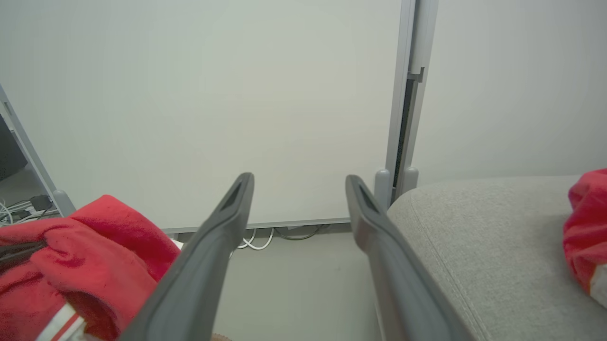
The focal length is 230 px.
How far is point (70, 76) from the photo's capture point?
52.1cm

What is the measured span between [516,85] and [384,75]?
339mm

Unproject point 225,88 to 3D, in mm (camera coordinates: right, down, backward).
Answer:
(-179, -191, -543)

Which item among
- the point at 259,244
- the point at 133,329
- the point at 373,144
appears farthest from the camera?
the point at 259,244

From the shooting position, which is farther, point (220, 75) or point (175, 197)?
point (175, 197)

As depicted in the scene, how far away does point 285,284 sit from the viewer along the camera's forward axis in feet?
2.04

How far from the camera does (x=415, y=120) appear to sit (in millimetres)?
591

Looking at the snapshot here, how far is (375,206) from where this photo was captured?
0.282ft

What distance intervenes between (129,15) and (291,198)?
0.57m

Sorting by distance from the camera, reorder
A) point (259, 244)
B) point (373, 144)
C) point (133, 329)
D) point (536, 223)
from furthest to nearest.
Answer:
1. point (259, 244)
2. point (373, 144)
3. point (536, 223)
4. point (133, 329)

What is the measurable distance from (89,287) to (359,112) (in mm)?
561

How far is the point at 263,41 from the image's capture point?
50.0cm

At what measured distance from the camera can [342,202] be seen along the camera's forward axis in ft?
2.29

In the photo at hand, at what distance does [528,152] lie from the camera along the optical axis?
0.63 meters

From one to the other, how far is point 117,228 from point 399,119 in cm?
59.5

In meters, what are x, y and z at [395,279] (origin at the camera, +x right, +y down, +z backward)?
(0.026, 0.030, -0.062)

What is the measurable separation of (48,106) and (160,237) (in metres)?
0.63

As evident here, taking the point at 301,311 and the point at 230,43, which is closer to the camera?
the point at 230,43

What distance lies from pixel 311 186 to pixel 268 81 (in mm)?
309

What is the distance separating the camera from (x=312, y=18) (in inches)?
18.94

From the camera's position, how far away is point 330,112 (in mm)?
572

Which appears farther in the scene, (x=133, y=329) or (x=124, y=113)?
(x=124, y=113)

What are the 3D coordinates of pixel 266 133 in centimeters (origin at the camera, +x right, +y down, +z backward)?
(-9.0, -9.1, -59.4)
